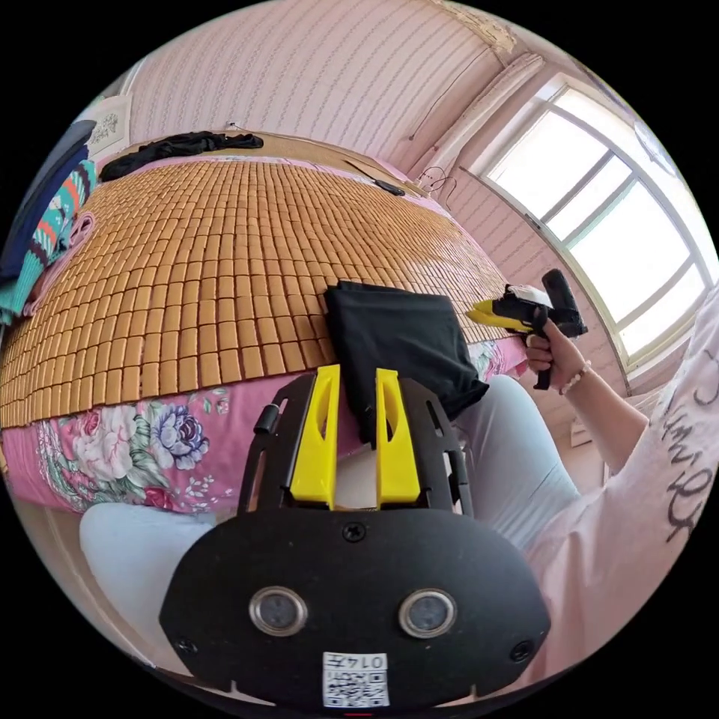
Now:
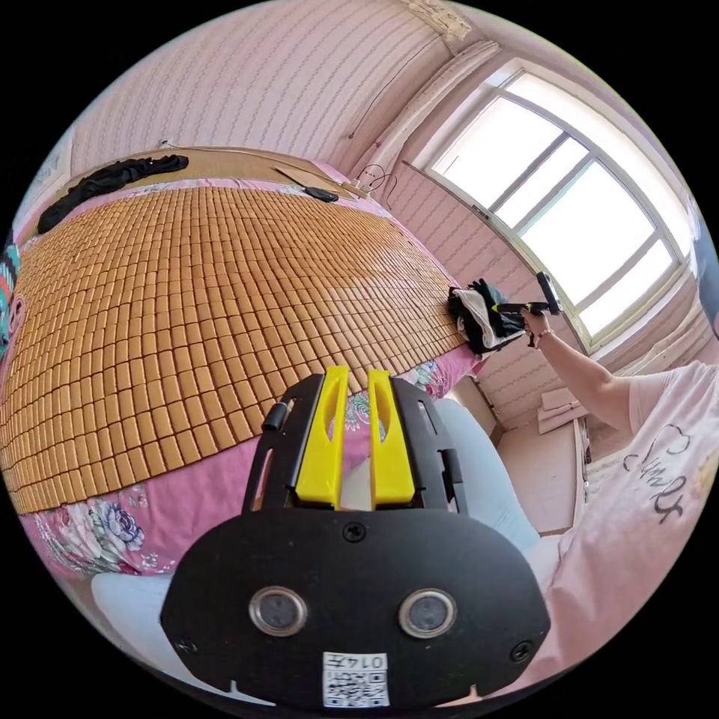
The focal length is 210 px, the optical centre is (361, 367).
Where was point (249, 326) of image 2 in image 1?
[349, 274]
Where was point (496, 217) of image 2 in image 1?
[547, 228]
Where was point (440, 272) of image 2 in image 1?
[495, 272]
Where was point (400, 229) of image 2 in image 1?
[458, 228]
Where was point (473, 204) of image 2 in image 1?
[526, 213]
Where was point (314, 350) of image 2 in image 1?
hidden
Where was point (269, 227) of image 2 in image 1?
[352, 205]
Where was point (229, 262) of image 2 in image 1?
[323, 224]
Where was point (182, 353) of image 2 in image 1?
[289, 280]
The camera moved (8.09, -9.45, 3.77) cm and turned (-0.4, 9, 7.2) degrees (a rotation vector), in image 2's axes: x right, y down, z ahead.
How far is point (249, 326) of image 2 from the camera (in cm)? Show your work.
Same point in image 1: (349, 274)
Lens distortion: too large to triangulate
Depth by eye: about 30.4 cm
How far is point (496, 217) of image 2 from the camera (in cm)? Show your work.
Same point in image 1: (547, 228)
Lens distortion: too large to triangulate
Depth by eye: about 114.7 cm
